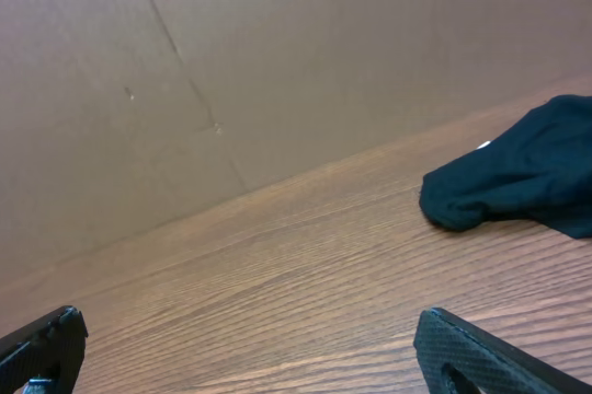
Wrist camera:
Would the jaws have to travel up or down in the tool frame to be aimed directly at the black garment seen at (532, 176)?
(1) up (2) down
2
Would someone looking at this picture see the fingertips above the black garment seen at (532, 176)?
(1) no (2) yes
1
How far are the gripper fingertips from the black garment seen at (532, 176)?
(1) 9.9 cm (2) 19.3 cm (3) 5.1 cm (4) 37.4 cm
4
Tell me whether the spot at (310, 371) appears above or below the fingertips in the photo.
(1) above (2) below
2
